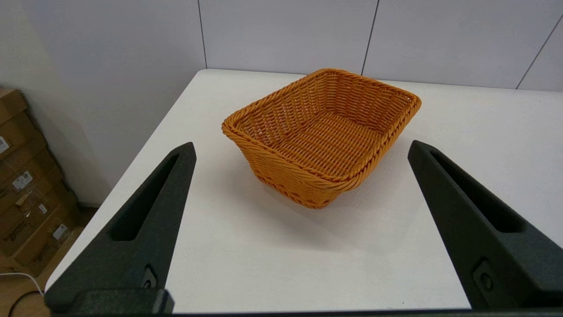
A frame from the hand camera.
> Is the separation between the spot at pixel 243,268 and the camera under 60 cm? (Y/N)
Y
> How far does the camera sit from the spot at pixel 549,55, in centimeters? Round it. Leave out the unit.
68
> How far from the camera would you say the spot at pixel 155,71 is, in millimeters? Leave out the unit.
743
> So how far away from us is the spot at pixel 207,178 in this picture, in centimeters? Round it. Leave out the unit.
42
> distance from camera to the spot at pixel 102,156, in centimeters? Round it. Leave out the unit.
97
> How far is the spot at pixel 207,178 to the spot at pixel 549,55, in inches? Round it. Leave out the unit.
33
